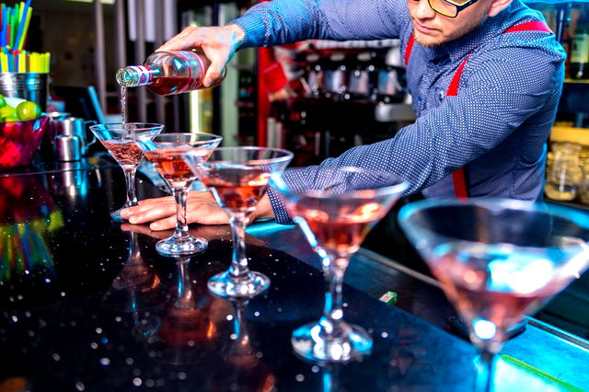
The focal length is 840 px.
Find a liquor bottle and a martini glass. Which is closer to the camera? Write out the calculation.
Liquor bottle: at (168, 73), depth ≈ 135.7 cm
Martini glass: at (336, 243), depth ≈ 88.6 cm
Compare the depths: 88.6 < 135.7
Closer: martini glass
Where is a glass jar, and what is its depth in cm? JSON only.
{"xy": [564, 173], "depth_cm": 185.2}
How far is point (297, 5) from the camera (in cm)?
164.6
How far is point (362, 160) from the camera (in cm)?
125.3
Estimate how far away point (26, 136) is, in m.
1.600
